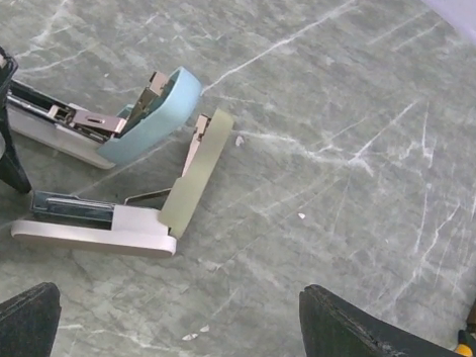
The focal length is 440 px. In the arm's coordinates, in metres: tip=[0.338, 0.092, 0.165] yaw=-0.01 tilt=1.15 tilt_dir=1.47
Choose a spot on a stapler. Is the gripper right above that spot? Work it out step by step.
Stapler: pixel (126, 229)
Where the gripper would land: (140, 327)
Gap right in the image ≈ -0.013 m
Gap up in the image ≈ 0.062 m
Image right, in the arm's axes = (cos(yaw), sin(yaw)) = (cos(-0.01), sin(-0.01)) = (1.000, -0.010)
Image up, in the arm's axes = (-sin(yaw), cos(yaw)) = (0.010, 1.000)
Move = gap right × image right + gap up × image up = -0.013 × (1.000, -0.010) + 0.062 × (0.010, 1.000) = (-0.012, 0.062) m
Goal = tip + move = (0.338, 0.092) + (-0.012, 0.062) = (0.326, 0.154) m
Length of the move = √((-0.012)² + 0.062²) = 0.063 m
Lined up (within 0.02 m)? 0.063 ≥ 0.02, so no
